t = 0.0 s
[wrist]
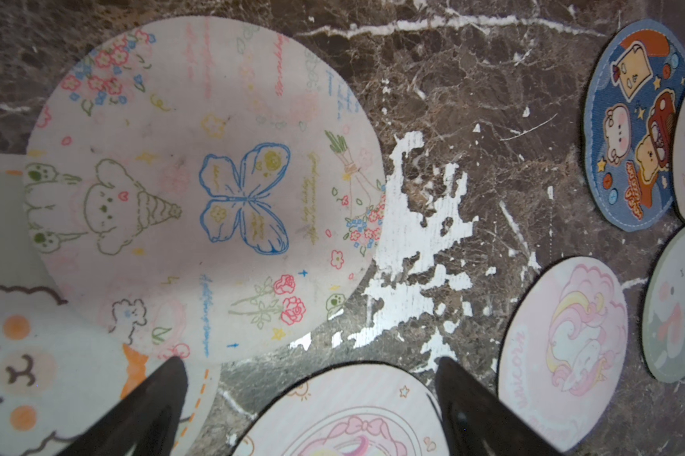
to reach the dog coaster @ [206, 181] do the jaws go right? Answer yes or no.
No
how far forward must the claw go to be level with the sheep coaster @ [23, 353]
19 millimeters
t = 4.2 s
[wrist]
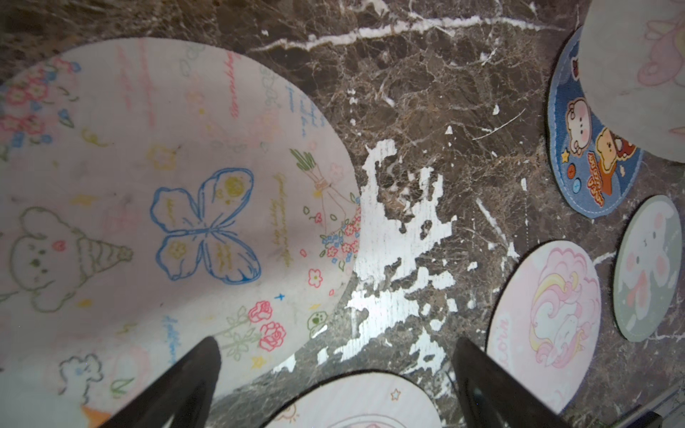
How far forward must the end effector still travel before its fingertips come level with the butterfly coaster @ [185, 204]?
46 millimeters
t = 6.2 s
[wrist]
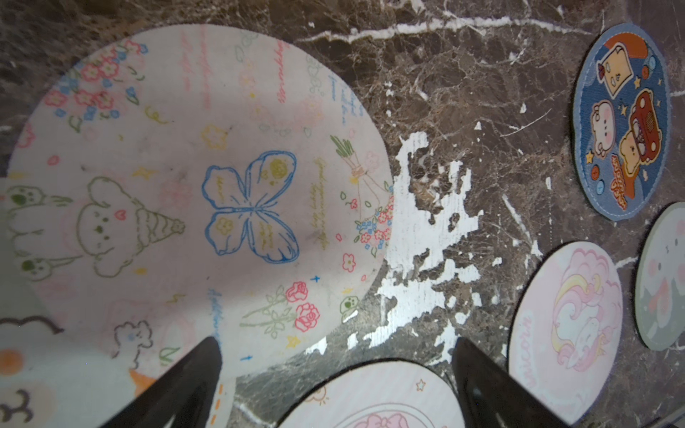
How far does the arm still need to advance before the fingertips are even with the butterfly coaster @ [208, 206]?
48 millimeters
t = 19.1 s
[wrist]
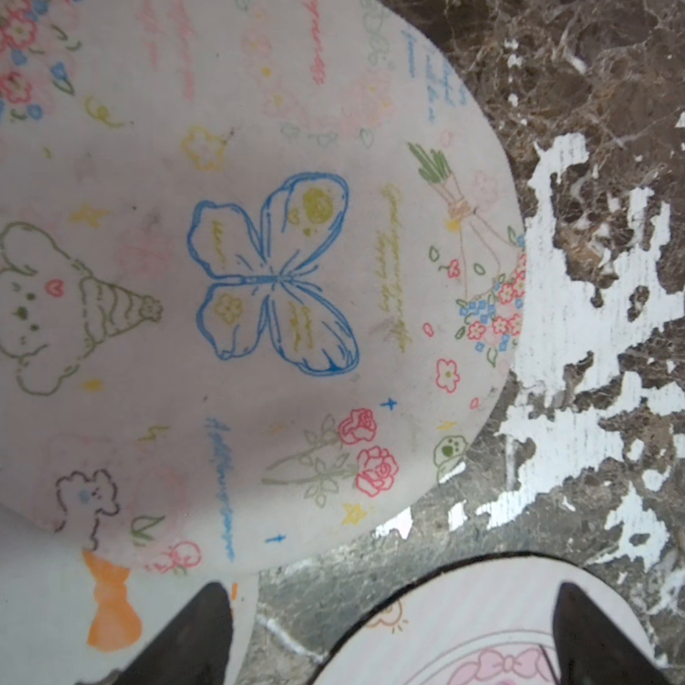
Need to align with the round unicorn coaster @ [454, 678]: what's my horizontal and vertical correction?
23 millimeters to the right, 90 millimeters down
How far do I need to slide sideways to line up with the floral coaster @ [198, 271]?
56 millimeters to the left
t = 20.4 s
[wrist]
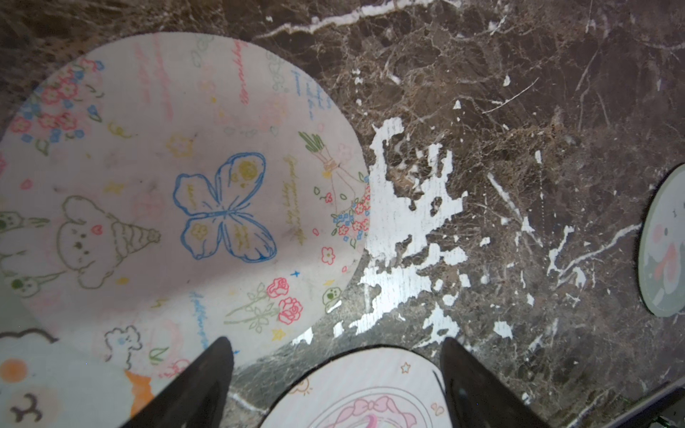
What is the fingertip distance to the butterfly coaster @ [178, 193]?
106 millimeters
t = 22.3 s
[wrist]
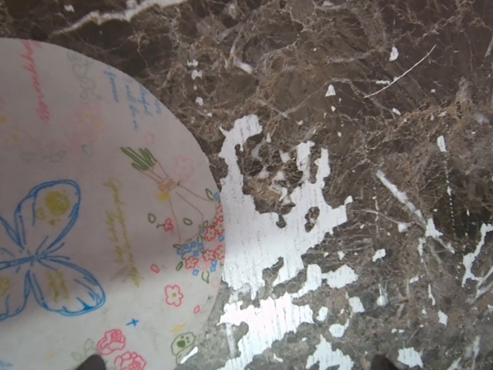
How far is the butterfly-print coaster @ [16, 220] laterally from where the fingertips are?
96 millimeters to the left
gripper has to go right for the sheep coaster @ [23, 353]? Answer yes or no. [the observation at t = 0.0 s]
No
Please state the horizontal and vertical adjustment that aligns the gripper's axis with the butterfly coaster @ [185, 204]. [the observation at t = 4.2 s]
75 millimeters to the left, 37 millimeters up
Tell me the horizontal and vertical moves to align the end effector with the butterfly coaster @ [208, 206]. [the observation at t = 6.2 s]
65 millimeters to the left, 35 millimeters up
